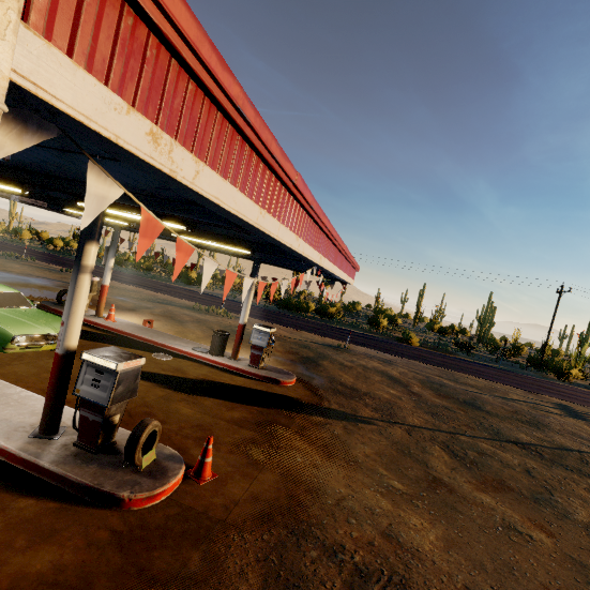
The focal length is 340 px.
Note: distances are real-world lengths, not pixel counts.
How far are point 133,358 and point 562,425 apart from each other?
16.4 metres

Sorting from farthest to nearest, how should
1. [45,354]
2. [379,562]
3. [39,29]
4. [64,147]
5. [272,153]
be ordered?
[45,354], [379,562], [64,147], [272,153], [39,29]

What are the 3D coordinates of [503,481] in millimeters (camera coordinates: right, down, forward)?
(5069, 4520, 8118)

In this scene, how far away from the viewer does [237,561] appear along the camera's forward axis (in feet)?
14.0

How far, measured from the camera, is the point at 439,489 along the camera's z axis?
711 centimetres

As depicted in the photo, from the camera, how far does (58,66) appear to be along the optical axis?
1.34 m

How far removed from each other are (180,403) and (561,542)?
27.3ft

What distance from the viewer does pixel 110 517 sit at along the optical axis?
4.48 m

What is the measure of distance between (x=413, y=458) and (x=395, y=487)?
70.0 inches

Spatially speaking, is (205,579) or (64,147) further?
(205,579)

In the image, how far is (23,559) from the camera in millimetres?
3669

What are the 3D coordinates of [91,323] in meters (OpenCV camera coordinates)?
(-7.98, 1.15, 13.63)

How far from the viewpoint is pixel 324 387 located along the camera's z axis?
1276cm

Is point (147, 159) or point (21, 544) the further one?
point (21, 544)

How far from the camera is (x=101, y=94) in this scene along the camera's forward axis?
5.04 feet

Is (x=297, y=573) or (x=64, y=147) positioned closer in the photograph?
(x=64, y=147)

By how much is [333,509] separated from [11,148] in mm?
6258

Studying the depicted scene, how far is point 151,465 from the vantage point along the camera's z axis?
5.44 meters

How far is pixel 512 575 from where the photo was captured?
508cm

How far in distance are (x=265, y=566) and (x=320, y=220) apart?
4.95 m

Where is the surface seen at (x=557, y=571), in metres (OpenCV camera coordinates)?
(4.25, 4.48, 5.38)

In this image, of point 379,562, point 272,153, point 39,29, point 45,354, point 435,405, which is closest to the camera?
point 39,29

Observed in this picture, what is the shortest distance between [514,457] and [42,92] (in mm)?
12312
